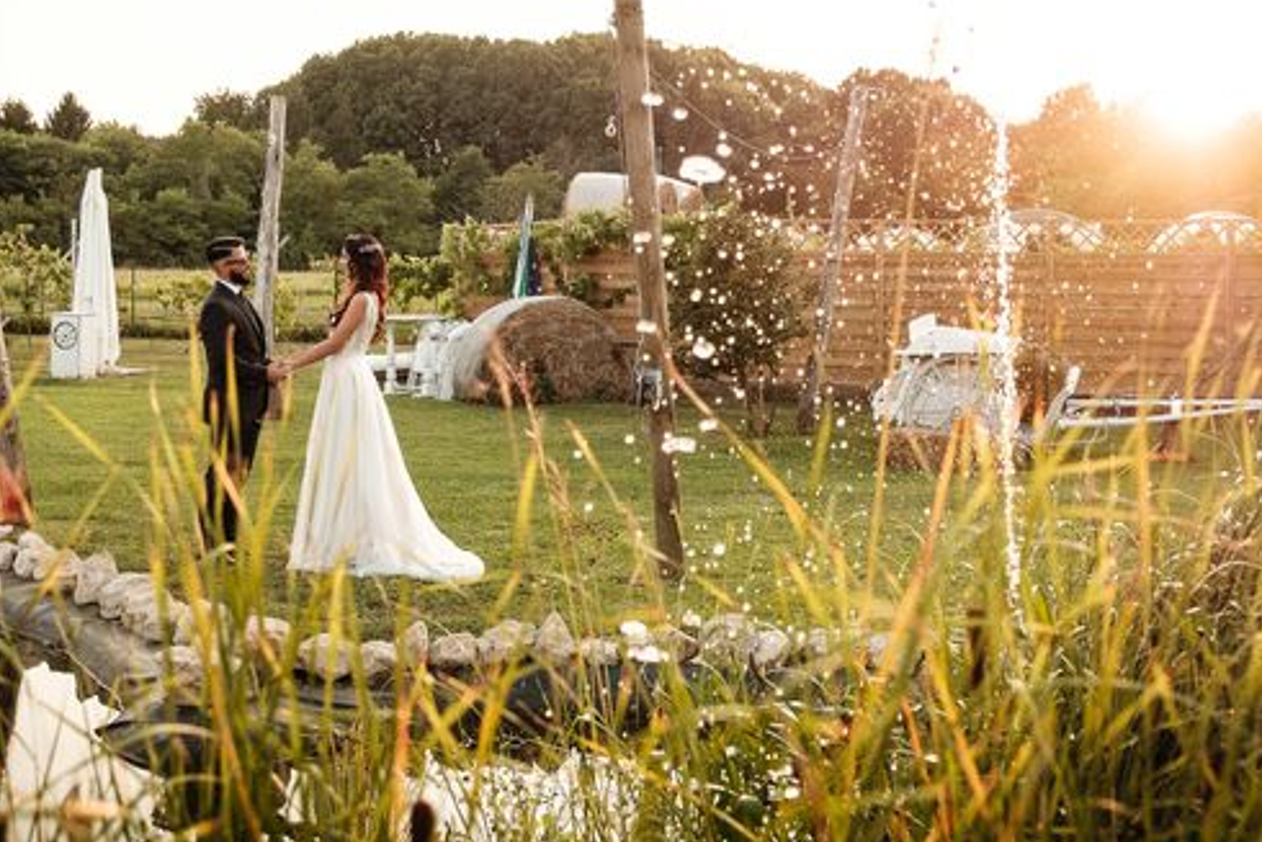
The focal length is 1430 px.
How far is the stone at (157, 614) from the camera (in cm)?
552.3
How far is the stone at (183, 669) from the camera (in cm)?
453.1
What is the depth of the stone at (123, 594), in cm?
575.0
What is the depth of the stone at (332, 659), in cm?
491.0
